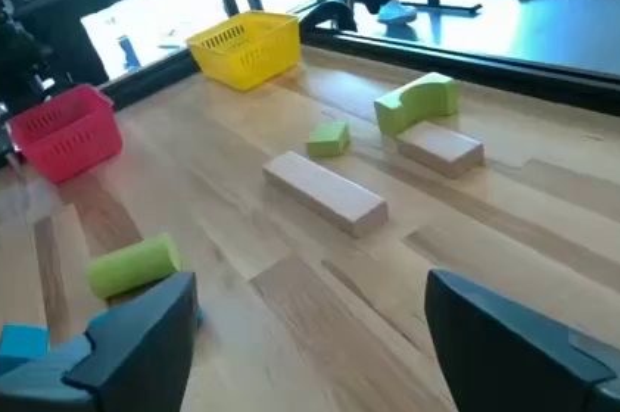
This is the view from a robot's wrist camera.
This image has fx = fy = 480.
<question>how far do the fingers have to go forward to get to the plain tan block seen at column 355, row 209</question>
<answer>Around 20.0 centimeters forward.</answer>
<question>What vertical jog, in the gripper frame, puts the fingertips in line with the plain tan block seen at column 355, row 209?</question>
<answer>For the arm to point straight at the plain tan block seen at column 355, row 209, its up/down shift in the gripper frame is 5.6 centimeters down.</answer>
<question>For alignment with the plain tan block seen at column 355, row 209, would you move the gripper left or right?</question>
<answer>Confirmed: right.</answer>
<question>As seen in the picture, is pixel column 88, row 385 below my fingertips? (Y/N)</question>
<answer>Y.</answer>
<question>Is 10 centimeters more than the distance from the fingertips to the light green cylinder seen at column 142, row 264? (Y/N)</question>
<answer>N.</answer>
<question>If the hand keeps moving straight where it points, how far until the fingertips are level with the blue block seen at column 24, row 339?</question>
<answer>Around 16.8 centimeters forward.</answer>
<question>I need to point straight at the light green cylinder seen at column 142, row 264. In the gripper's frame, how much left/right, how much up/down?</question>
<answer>The gripper should go 10.0 centimeters left and 9.7 centimeters down.</answer>
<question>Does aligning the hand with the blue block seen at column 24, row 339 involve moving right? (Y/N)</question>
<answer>N.</answer>
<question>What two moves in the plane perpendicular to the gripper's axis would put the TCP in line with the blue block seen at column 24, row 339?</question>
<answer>In the end effector's frame, pointing the fingers straight at the blue block seen at column 24, row 339 calls for a shift of 17.4 centimeters left and 13.6 centimeters down.</answer>
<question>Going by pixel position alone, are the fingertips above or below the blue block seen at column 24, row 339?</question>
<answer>The fingertips appear above the blue block seen at column 24, row 339 in the picture.</answer>
